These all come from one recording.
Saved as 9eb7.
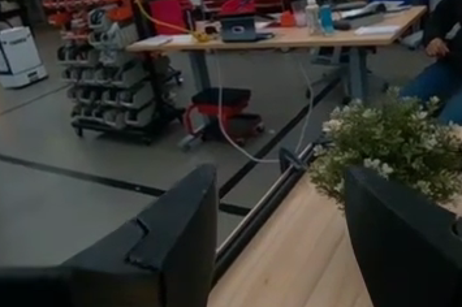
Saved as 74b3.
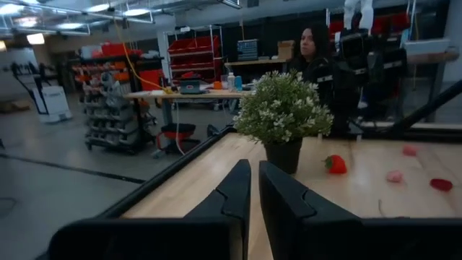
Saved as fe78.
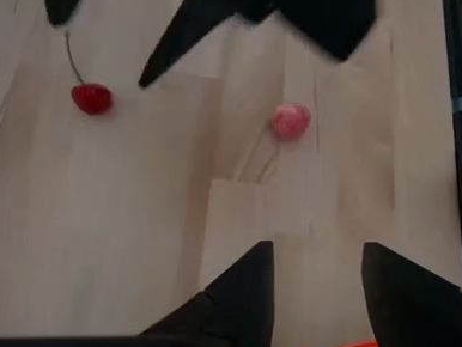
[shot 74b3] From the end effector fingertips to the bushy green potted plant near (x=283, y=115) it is 38.0 cm.
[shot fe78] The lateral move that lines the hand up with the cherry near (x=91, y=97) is 13.8 cm to the left.
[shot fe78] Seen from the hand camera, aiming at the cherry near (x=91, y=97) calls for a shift up.
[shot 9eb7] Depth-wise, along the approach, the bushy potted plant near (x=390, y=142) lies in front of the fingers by 36.4 cm.
